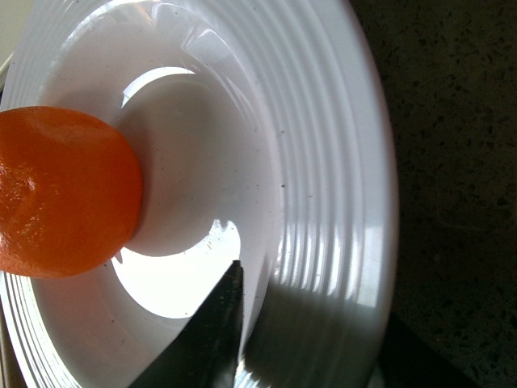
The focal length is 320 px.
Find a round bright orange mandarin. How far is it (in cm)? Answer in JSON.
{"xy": [70, 175], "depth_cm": 10.9}
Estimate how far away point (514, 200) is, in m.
0.081
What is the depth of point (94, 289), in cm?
15.9
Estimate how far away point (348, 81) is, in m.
0.068
